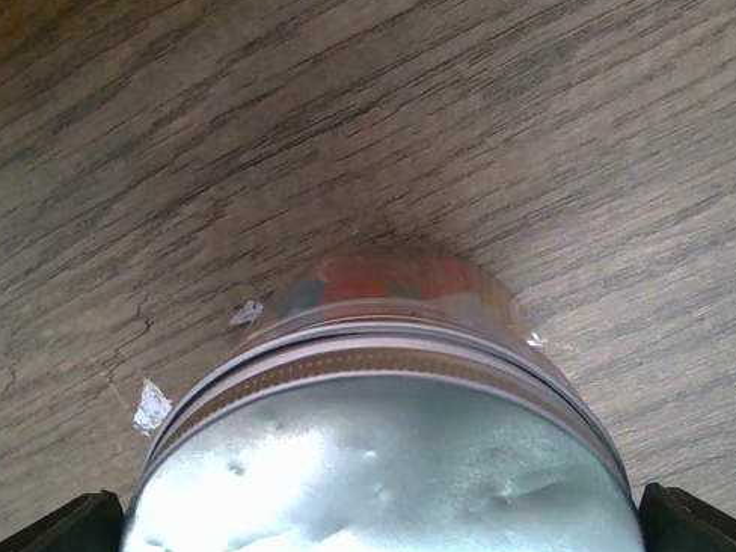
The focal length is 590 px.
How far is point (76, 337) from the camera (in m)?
0.162
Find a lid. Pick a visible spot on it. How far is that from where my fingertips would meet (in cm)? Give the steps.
Where the fingertips would meet: pixel (382, 525), depth ≈ 9.5 cm
Lid: pixel (377, 516), depth ≈ 8.6 cm
Ahead = object depth − fingertip depth = 8.6 − 9.5 = -0.9 cm
Right of the fingertips ≈ -0.1 cm
Down from the fingertips ≈ -0.4 cm
Total distance = √(ahead² + right² + down²) = √((-0.9)² + (-0.1)² + (-0.4)²) = 1.0 cm
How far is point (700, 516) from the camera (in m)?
0.078
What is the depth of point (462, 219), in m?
0.144
